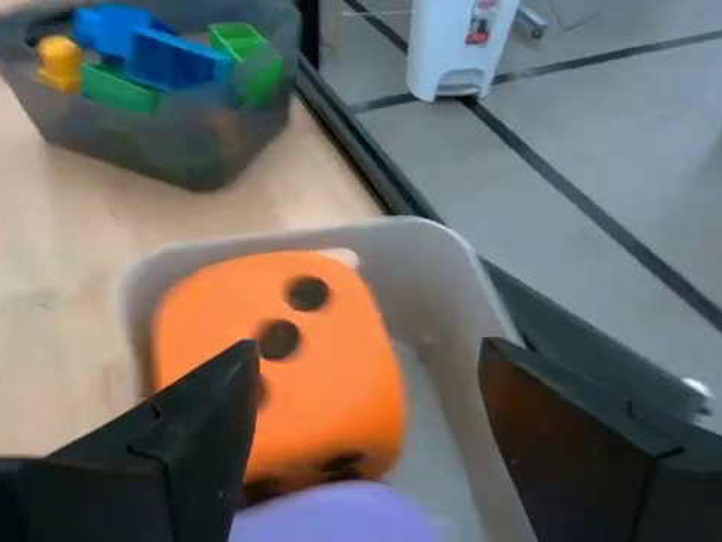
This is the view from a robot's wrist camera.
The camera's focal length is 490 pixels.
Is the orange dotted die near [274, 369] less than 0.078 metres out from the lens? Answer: no
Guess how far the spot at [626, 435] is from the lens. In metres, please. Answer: About 0.065 metres.
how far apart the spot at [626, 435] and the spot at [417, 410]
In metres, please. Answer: It comes to 0.177 metres.
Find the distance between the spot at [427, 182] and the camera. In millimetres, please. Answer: The spot at [427, 182] sits about 1749 millimetres away.
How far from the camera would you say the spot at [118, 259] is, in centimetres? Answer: The spot at [118, 259] sits about 28.5 centimetres away.
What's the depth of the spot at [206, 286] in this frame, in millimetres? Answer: 174 millimetres.
